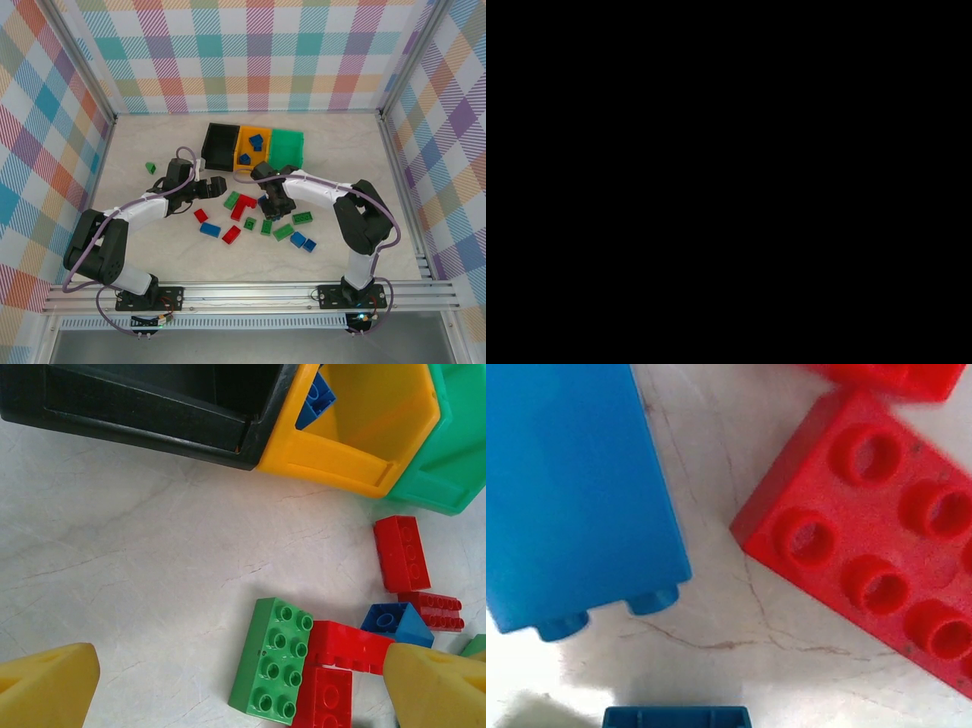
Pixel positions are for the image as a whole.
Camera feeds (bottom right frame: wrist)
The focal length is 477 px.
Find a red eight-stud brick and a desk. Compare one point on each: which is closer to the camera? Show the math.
Red eight-stud brick: at (919, 589), depth ≈ 8.4 cm
Desk: at (773, 661), depth ≈ 11.1 cm
Depths: 8.4 < 11.1
Closer: red eight-stud brick
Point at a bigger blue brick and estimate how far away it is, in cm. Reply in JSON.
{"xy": [537, 474], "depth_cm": 6.5}
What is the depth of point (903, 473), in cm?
7.7
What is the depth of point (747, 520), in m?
0.089
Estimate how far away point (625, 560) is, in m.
0.069
